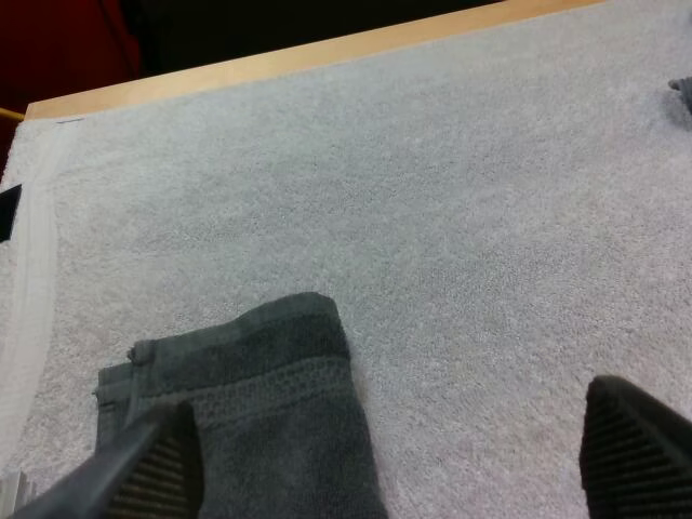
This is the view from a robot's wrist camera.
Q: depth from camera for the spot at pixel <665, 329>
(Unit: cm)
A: 37.9 centimeters, roughly.
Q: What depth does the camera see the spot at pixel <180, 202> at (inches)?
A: Close to 20.6 inches.
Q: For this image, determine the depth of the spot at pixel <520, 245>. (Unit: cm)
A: 43.8 centimeters, roughly.
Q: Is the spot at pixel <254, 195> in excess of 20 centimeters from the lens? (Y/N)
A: Y
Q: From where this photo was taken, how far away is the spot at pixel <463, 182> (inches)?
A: It's about 19.4 inches away.
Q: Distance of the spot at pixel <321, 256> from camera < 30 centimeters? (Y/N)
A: N
